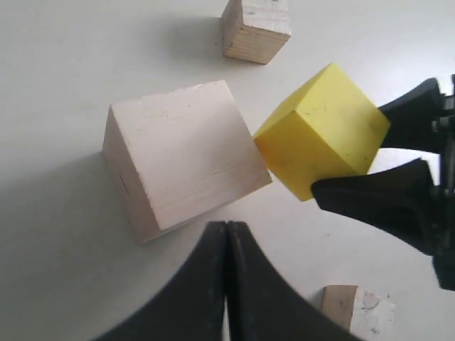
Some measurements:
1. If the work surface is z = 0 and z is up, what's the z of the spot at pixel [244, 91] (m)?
0.000
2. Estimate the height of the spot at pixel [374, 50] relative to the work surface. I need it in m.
0.000
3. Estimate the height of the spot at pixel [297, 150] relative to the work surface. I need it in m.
0.105
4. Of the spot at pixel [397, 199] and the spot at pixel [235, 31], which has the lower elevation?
spot at pixel [235, 31]
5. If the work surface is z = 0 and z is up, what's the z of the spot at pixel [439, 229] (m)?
0.150
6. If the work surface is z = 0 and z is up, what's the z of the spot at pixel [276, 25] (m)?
0.048
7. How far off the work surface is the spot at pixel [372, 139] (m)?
0.126
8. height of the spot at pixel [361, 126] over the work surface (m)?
0.126
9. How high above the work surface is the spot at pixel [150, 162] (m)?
0.079
